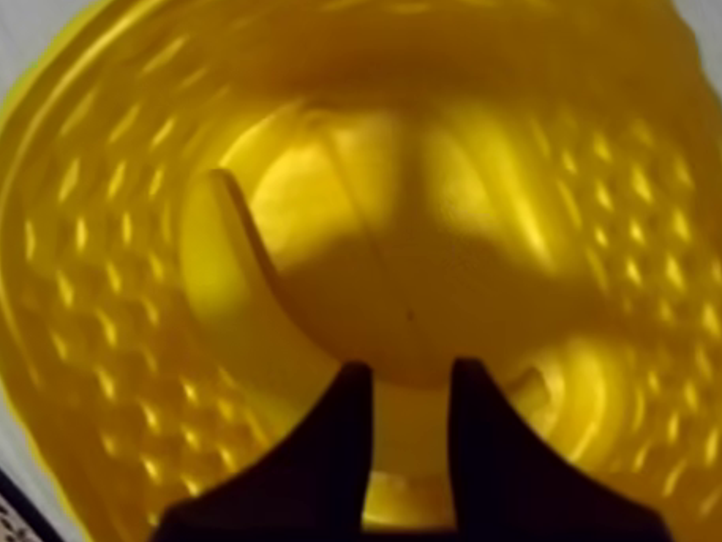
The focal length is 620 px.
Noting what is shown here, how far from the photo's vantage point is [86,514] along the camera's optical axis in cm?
14.0

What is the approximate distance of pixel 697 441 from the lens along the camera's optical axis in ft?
0.531

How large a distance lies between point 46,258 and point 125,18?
0.072 m

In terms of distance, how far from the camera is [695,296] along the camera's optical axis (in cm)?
15.5

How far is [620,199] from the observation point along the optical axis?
0.575ft

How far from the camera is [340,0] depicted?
17.3 centimetres

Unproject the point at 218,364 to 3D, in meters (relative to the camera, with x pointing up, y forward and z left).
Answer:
(-0.033, 0.211, 0.050)

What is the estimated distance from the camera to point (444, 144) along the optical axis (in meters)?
0.217

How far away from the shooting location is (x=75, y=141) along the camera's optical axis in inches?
6.27

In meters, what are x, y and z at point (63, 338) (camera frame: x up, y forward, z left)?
(-0.019, 0.162, 0.086)

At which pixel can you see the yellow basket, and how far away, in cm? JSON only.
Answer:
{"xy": [76, 267], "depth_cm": 17.3}

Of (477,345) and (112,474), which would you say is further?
(477,345)

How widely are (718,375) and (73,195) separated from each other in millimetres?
195

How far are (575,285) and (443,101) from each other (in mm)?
80

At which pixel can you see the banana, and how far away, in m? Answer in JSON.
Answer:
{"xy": [263, 302], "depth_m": 0.218}

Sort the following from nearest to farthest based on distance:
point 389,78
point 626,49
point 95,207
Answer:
point 626,49 < point 95,207 < point 389,78

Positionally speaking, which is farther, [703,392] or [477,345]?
[477,345]

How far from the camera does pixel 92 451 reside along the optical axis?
15.5 centimetres

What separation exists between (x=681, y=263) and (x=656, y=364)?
41 millimetres
